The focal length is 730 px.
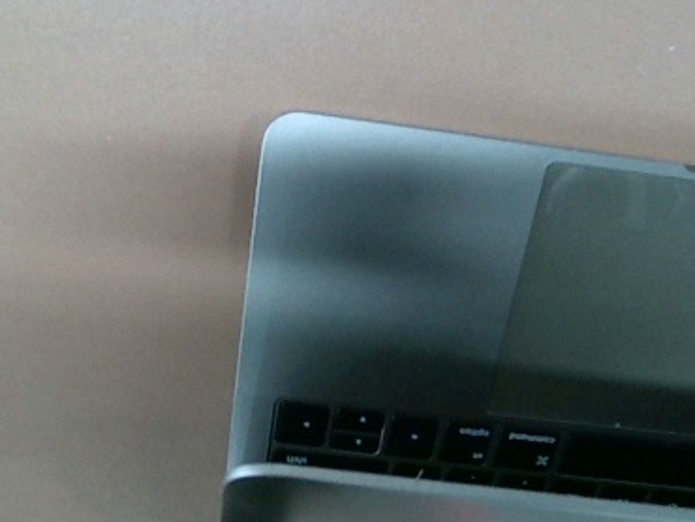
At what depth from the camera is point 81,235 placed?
22.2 centimetres

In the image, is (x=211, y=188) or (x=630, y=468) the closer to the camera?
(x=211, y=188)

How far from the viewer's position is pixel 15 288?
22.5 cm

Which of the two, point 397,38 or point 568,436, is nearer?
point 397,38

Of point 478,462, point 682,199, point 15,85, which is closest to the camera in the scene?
point 15,85

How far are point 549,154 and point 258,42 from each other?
0.091m

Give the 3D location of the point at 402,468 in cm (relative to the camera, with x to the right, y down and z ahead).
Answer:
(1.9, 7.2, 25.0)

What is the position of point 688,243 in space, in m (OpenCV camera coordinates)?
(0.105, -0.005, 0.236)

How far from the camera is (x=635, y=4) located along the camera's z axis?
218 mm

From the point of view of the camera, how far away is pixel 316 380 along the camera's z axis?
0.237 metres

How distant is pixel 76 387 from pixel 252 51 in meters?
0.123

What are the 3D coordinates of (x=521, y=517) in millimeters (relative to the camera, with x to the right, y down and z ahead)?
(38, 57, 160)

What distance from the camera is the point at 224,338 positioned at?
0.236 metres

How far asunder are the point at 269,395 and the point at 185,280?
47 mm

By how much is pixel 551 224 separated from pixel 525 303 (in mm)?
26

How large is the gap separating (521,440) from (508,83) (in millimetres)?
117

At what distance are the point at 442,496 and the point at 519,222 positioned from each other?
10.0 centimetres

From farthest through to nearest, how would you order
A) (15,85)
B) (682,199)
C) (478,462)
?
(478,462), (682,199), (15,85)

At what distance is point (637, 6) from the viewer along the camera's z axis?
21.9 cm

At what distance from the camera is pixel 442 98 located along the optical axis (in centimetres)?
22.1

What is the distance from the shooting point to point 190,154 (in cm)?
21.8

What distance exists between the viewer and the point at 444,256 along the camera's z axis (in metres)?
0.229
